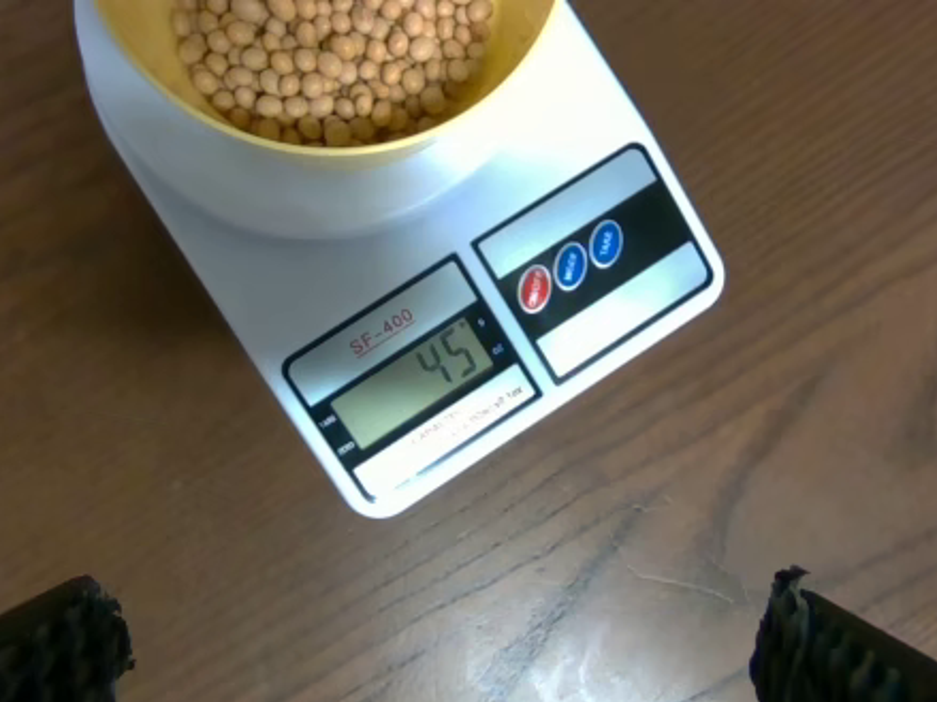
(1) What's the along-axis gap between the gripper tips and the scale located at 613,254?
[A] 16cm
[B] 25cm
[C] 41cm
Solution: A
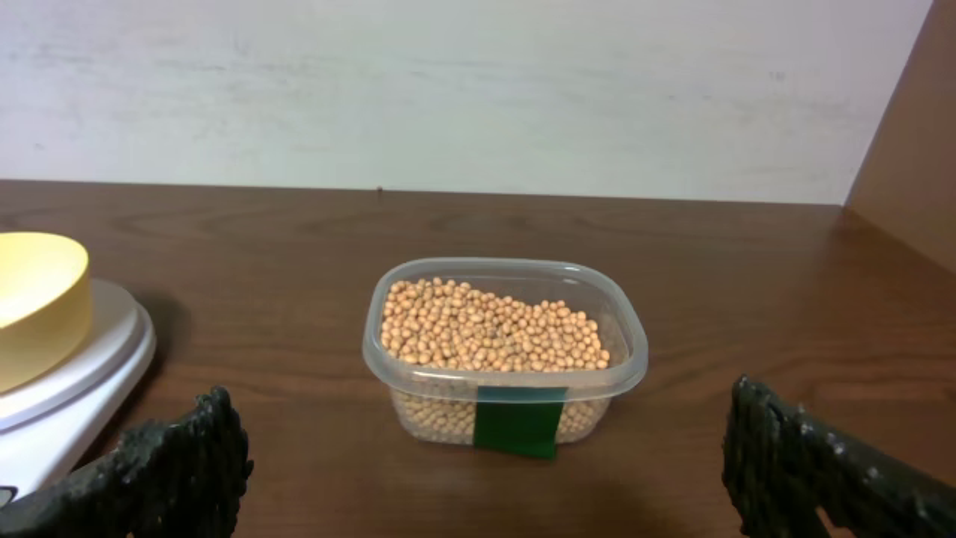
(2) What's the along-axis gap between the gripper tips and the green label located at 522,419?
[A] 7cm
[B] 2cm
[C] 3cm
[D] 13cm
Solution: D
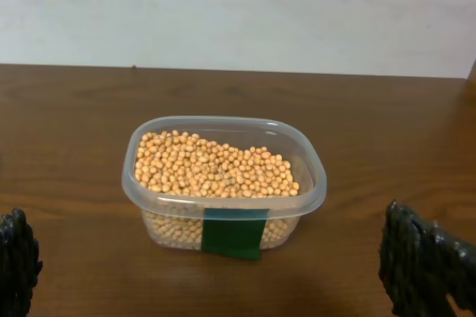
(3) What's the along-axis gap between the gripper tips and the tub located at 316,186?
[A] 7cm
[B] 2cm
[C] 3cm
[D] 14cm
Solution: D
